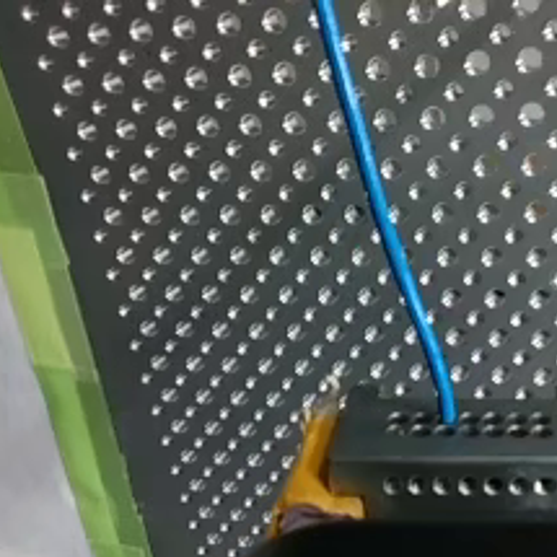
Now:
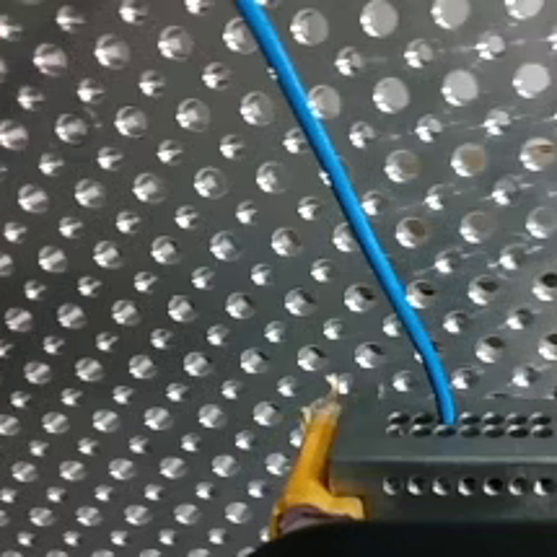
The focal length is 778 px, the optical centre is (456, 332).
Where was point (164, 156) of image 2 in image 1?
[416, 236]
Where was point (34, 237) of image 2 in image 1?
[316, 280]
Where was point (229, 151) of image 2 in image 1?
[462, 236]
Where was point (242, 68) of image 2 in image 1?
[480, 185]
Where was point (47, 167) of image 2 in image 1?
[332, 235]
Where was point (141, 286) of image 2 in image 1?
[386, 317]
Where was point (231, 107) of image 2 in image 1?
[469, 209]
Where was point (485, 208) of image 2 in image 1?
out of view
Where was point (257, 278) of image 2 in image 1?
[470, 319]
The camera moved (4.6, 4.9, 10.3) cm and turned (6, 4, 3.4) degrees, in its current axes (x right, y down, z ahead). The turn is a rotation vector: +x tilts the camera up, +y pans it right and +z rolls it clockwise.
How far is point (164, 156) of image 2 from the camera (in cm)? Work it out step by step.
Same point in image 1: (416, 236)
Lens distortion: small
Without the rotation = (416, 236) rotated by (-6, -4, -3.4) degrees = (359, 322)
Parallax in x = 359 − 164 = 195 px
Pixels from centre = 359 − 456 = -97 px
Depth = (focal length × move right − pixels from centre × move ahead) / parallax = (778 × 4.6 − (-97) × 10.3) / 195 = (3578.8 − (-999.1)) / 195 = 4577.9 / 195 = 23.5 cm
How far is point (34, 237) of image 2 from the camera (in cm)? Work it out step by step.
Same point in image 1: (316, 280)
Lens distortion: small
Without the rotation = (316, 280) rotated by (-6, -4, -3.4) degrees = (259, 372)
Parallax in x = 259 − 34 = 225 px
Pixels from centre = 259 − 456 = -197 px
Depth = (focal length × move right − pixels from centre × move ahead) / parallax = (778 × 4.6 − (-197) × 10.3) / 225 = (3578.8 − (-2029.1)) / 225 = 5607.9 / 225 = 24.9 cm
